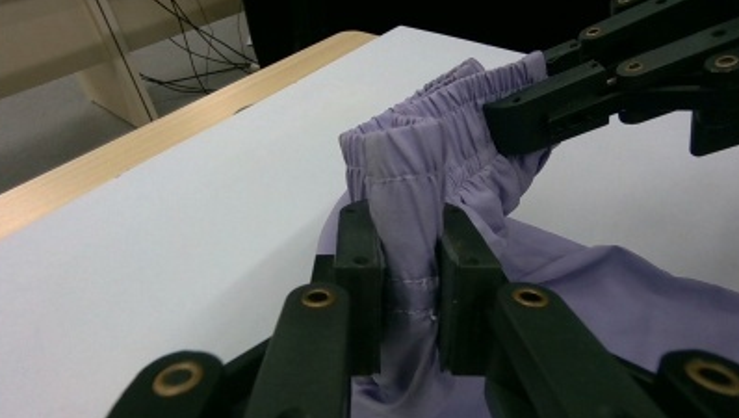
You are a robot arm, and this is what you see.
Prompt: How far are the waistband near (409, 207) and the surface at (344, 283) from each other?
Response: Estimated: 22mm.

Prompt: farther from camera: the surface at (344, 283) than the surface at (411, 52)? Answer yes or no.
Response: No.

Prompt: camera-to-surface at (600, 197) minus camera-to-waistband near (409, 207)?
Response: Just about 200mm.

